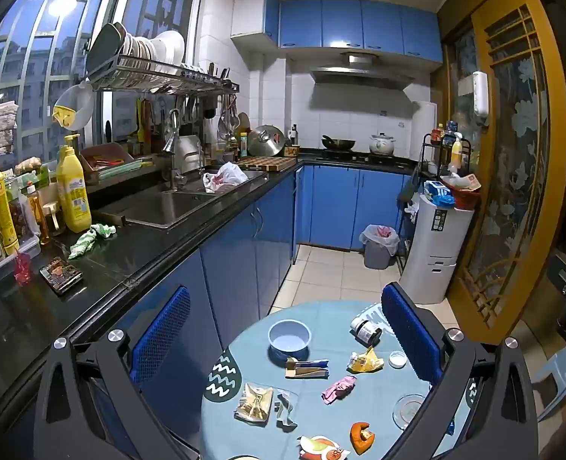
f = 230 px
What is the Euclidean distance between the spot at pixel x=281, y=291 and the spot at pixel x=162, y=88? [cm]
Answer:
137 cm
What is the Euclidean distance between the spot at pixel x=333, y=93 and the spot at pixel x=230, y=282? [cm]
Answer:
205 cm
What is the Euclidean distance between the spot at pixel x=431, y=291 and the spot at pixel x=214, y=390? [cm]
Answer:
147 cm
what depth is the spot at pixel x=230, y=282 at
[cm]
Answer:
75 cm
